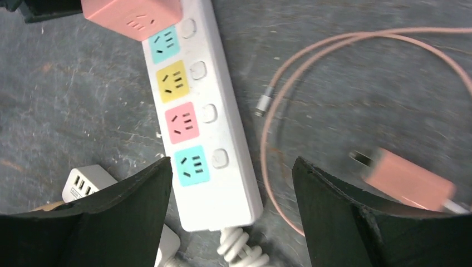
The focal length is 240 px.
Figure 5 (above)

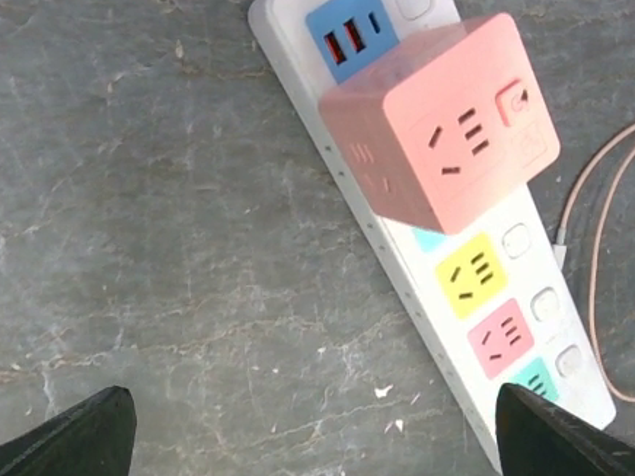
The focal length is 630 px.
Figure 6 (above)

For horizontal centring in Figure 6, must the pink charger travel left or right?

left

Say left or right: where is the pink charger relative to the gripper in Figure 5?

right

